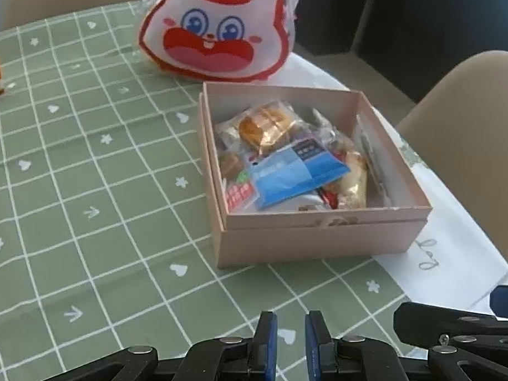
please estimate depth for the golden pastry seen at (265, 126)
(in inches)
15.9
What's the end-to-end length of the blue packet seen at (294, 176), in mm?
85
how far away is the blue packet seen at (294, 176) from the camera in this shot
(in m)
0.380
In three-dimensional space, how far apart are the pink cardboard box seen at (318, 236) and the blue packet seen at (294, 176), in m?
0.061
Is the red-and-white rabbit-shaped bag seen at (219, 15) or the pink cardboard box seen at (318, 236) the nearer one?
pink cardboard box
